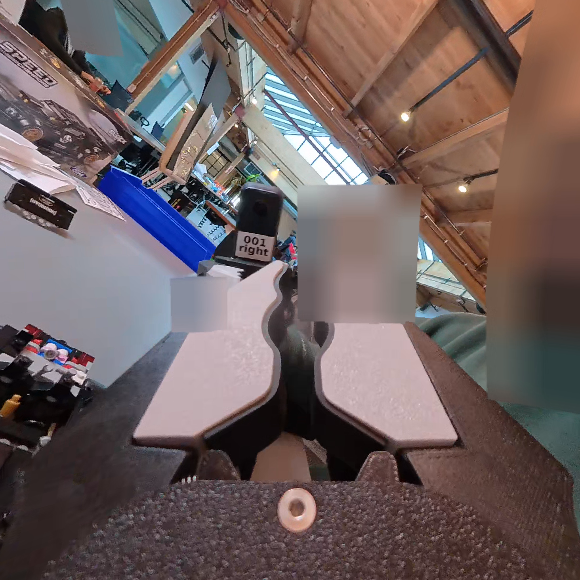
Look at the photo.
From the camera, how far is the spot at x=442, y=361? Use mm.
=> 80 mm
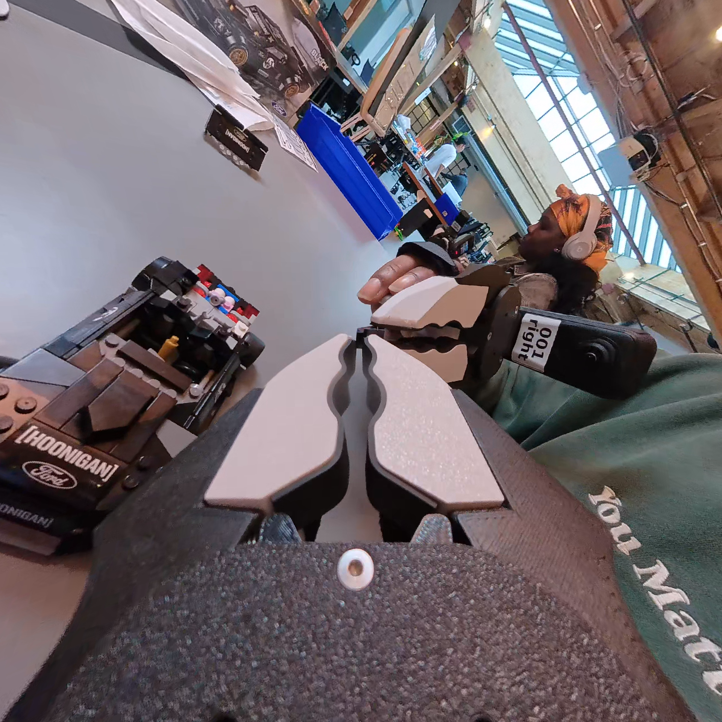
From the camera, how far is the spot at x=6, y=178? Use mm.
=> 159 mm
